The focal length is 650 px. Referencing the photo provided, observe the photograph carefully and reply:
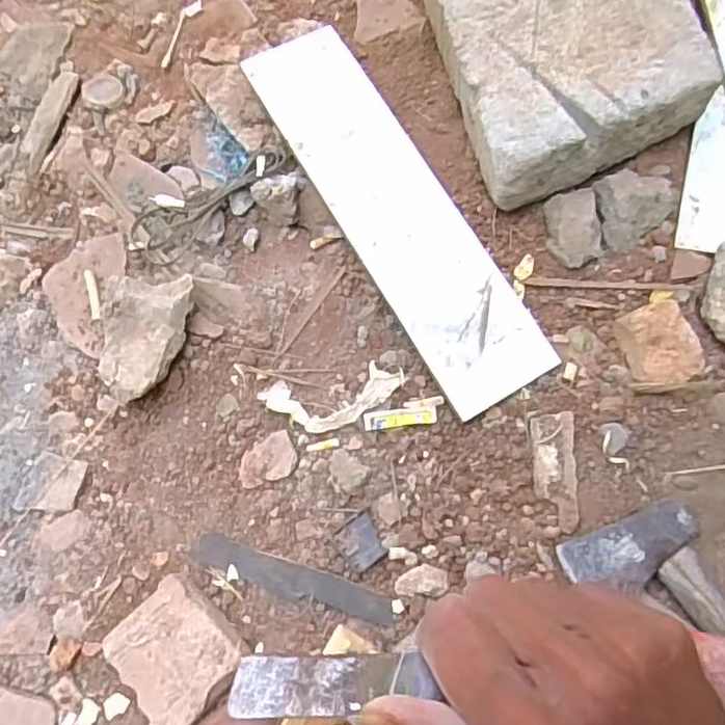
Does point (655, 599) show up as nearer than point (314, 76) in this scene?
Yes

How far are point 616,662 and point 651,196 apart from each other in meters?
0.458

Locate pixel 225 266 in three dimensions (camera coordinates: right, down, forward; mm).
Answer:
(-129, -91, 620)

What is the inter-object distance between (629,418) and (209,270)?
38.9cm

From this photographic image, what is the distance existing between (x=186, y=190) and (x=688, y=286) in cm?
46.1

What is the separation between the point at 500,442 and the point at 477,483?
0.038 meters

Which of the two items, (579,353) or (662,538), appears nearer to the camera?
(662,538)

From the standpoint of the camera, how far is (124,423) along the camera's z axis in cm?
57.9

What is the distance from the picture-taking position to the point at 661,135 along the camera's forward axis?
22.34 inches

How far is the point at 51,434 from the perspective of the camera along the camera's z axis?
57.9 centimetres

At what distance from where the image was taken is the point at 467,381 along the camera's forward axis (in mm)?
534

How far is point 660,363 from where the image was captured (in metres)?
0.520

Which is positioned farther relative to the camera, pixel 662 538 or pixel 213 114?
pixel 213 114

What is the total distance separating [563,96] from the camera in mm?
538

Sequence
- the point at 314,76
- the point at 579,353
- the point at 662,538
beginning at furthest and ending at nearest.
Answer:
the point at 314,76 > the point at 579,353 > the point at 662,538

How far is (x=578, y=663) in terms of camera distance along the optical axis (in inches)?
7.72

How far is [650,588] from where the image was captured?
0.487m

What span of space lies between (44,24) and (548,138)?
572mm

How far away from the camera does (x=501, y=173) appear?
1.758ft

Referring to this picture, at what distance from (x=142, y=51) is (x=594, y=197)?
50.0cm

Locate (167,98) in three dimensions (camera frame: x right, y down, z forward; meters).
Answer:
(-0.206, -0.279, 0.691)

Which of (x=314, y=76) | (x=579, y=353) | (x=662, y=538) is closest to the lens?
(x=662, y=538)

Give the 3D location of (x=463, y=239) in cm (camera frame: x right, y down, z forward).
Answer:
(8.8, -10.7, 56.8)
